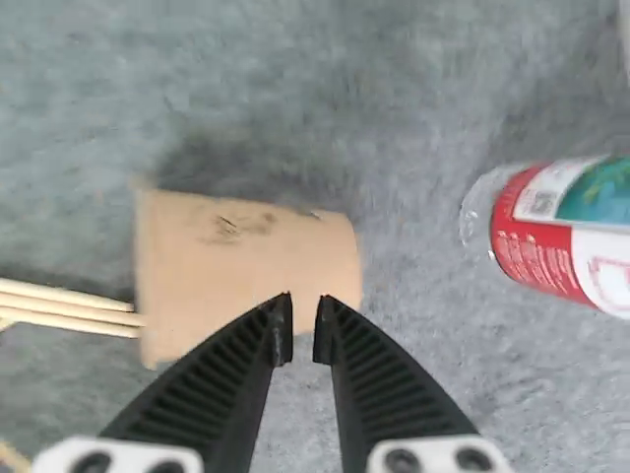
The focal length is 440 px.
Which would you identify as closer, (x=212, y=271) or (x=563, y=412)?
(x=212, y=271)

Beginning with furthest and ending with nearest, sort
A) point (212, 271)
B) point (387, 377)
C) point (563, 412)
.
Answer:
point (563, 412)
point (212, 271)
point (387, 377)

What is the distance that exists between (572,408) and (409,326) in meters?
0.129

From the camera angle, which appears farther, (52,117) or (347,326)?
(52,117)

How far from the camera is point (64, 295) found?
0.203m

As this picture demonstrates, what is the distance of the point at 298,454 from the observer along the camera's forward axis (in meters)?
0.247

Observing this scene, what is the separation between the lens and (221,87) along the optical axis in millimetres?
213

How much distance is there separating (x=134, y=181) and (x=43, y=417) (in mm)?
123

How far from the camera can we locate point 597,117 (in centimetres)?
26.0

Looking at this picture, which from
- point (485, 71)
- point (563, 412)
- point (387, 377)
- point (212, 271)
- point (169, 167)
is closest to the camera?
point (387, 377)

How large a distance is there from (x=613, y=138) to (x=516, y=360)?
144 mm

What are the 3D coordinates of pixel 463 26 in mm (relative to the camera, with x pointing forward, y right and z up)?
(235, 73, 111)

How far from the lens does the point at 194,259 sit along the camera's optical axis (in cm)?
17.4

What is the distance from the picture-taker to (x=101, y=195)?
0.681 feet

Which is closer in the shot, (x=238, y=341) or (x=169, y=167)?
(x=238, y=341)

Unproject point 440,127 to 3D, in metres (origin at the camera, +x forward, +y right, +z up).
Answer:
(0.240, 0.062, 0.059)

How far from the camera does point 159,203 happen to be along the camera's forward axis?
0.176m

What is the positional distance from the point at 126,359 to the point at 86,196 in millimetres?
81

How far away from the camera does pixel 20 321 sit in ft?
0.678

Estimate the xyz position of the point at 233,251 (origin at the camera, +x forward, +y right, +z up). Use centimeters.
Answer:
(17.9, -3.7, -0.6)

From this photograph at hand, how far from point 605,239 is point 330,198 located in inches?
4.87

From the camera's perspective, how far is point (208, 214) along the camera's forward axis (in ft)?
0.589

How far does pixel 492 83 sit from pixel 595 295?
13.1cm
